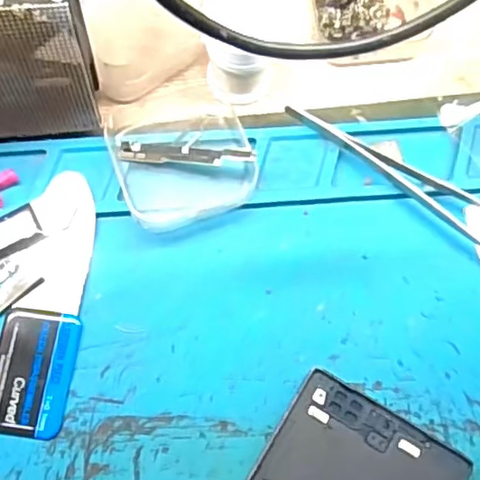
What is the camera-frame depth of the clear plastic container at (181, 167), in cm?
28.1
